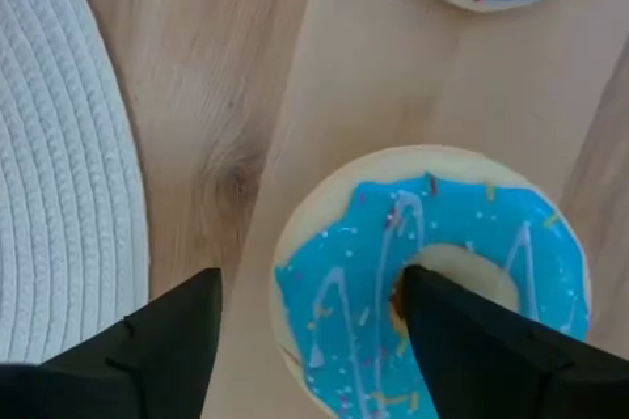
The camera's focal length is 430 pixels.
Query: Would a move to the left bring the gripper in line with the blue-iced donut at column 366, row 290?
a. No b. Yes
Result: a.
